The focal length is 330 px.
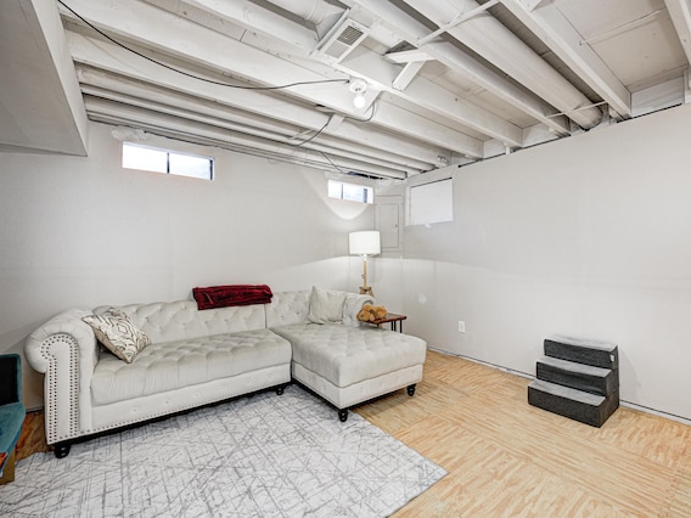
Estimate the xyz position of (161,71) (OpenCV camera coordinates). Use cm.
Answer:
(-123, -125, 223)

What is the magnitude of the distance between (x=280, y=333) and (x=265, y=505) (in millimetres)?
1708

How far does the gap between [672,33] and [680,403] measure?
2.60 m

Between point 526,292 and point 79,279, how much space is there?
4.20 m

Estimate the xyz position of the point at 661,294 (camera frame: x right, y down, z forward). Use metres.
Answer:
(2.48, 0.28, 2.55)

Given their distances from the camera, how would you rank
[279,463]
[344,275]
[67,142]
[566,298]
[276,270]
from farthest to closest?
1. [344,275]
2. [276,270]
3. [566,298]
4. [67,142]
5. [279,463]

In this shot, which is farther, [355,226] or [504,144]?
[355,226]

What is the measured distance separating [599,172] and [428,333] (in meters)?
2.62

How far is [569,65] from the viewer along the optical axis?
6.61 feet

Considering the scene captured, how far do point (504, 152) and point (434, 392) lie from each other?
8.64 feet

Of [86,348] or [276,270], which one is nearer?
[86,348]

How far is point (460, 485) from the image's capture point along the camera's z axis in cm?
184

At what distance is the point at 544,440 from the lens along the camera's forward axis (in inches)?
88.7

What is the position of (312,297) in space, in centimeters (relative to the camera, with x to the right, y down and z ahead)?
(-38, 45, 385)

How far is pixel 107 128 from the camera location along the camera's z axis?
3.04m

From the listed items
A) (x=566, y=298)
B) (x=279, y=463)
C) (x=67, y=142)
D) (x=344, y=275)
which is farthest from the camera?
(x=344, y=275)

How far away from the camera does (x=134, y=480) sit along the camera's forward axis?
190cm

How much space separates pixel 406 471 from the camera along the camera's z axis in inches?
76.8

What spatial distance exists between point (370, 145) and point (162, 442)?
3.10m

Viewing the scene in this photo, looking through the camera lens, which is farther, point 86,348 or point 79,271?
point 79,271

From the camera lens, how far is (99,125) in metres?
3.00

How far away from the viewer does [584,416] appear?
2.45m

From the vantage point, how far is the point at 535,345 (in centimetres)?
332
